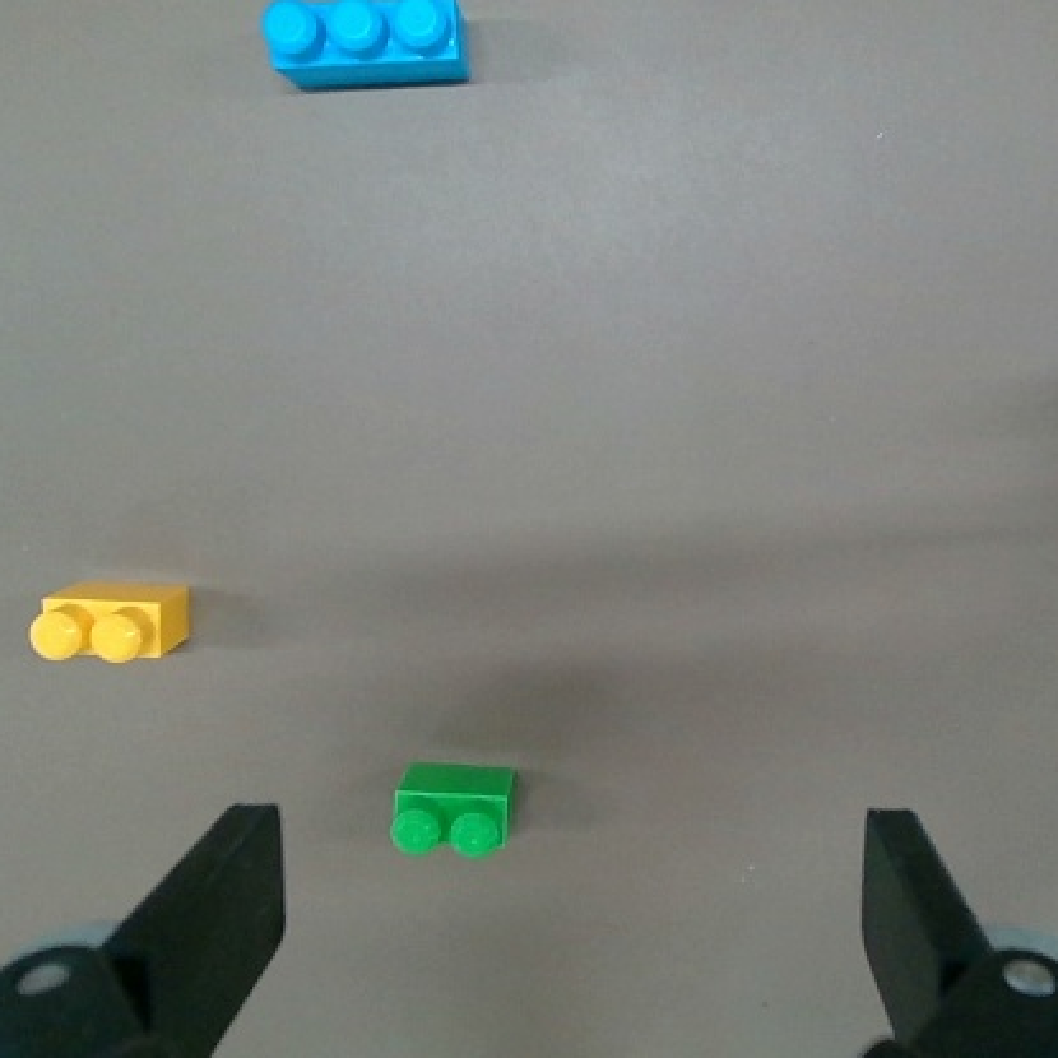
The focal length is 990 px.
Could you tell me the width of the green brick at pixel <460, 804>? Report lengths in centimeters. The green brick at pixel <460, 804>: about 6.2 cm.
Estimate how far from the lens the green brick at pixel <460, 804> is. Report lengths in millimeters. Depth: 543 mm.
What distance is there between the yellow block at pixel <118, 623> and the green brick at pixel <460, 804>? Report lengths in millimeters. My estimate is 205 mm.
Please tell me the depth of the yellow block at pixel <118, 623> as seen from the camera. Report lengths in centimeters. The yellow block at pixel <118, 623> sits about 51.5 cm away.
